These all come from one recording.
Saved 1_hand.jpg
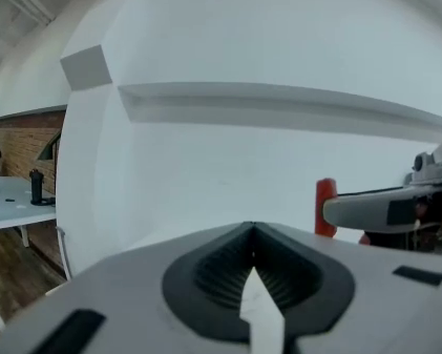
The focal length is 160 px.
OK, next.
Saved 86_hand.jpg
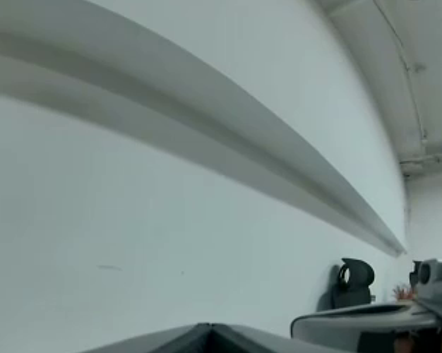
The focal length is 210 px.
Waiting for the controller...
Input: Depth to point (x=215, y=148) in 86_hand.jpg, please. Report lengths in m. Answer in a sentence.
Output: Its depth is about 0.627 m.
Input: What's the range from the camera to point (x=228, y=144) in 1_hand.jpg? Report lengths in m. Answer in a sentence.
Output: It's about 0.761 m away.
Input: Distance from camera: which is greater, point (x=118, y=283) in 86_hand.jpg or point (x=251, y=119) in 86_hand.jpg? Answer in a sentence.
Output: Point (x=251, y=119) in 86_hand.jpg is more distant.
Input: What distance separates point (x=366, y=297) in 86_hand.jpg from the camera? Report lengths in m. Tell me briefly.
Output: 1.005 m from the camera.
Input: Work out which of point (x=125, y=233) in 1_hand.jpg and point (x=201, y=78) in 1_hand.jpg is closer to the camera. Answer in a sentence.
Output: The closer one is point (x=201, y=78) in 1_hand.jpg.
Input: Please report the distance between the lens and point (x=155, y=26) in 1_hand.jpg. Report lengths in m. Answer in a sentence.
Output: The camera is 0.658 m from point (x=155, y=26) in 1_hand.jpg.
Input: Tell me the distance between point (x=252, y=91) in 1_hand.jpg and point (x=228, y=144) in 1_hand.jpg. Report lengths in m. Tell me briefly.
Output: About 0.280 m apart.
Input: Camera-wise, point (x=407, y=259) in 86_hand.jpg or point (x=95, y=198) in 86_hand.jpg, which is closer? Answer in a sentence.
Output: It looks like point (x=95, y=198) in 86_hand.jpg is nearer.
